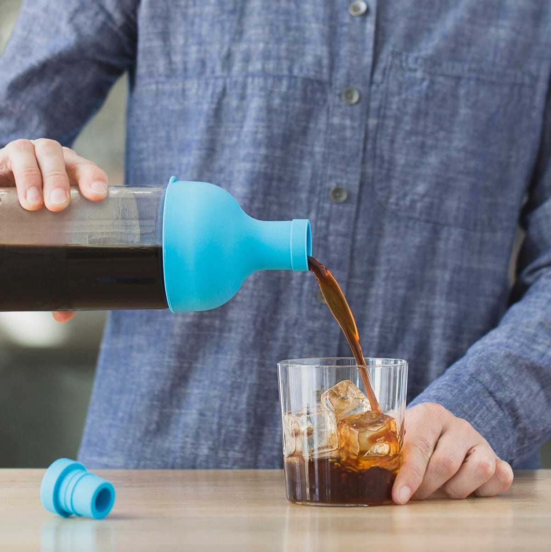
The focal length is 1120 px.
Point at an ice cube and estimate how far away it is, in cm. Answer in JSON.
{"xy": [368, 435], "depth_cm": 70.6}
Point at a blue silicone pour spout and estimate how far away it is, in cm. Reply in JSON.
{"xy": [221, 245], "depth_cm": 70.0}
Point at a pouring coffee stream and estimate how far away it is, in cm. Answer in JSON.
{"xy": [343, 321], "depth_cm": 77.0}
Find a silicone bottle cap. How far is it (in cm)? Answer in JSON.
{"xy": [75, 491], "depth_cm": 68.8}
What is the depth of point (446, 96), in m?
1.063
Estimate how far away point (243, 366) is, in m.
1.020
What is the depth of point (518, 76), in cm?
108.1
